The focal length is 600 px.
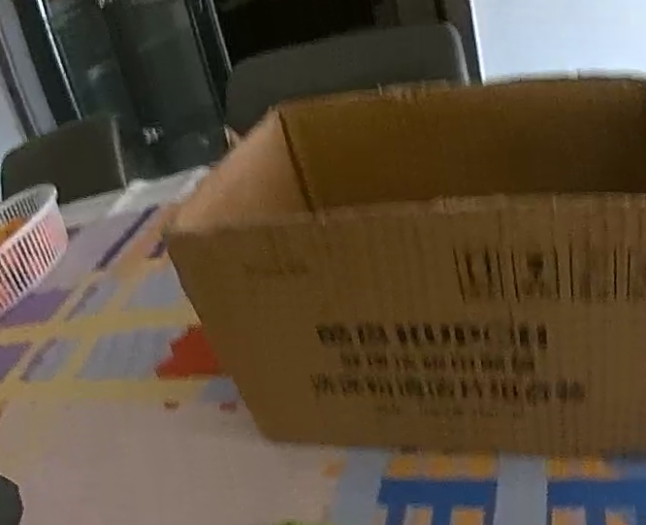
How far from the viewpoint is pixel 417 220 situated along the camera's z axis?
21.4cm

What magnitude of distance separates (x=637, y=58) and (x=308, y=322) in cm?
127.2

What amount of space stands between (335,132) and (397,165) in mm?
44

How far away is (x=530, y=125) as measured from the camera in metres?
0.32

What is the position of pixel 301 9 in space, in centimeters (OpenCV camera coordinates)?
(-20.4, -150.1, 334.8)

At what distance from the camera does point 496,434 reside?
0.896 feet

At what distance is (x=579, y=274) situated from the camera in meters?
0.20

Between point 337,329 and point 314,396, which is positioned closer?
point 337,329

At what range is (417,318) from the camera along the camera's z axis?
0.795 ft

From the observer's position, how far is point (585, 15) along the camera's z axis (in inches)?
46.67

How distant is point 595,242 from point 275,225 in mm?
121

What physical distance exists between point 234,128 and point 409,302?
2.331 ft

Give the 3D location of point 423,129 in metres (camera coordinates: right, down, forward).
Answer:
(0.056, -0.079, 0.344)

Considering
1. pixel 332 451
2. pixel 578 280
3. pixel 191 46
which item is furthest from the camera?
pixel 191 46

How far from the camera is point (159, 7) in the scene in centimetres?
167.2

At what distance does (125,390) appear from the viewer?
44.2 cm

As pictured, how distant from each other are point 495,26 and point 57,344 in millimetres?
1151

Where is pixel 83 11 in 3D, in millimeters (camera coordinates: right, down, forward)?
(-828, -844, 1755)

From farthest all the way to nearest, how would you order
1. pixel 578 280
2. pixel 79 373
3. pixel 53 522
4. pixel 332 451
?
pixel 79 373
pixel 53 522
pixel 332 451
pixel 578 280

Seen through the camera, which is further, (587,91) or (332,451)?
(332,451)

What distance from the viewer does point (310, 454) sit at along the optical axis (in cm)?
32.8

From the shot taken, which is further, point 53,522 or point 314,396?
point 53,522

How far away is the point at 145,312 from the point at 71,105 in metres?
1.72
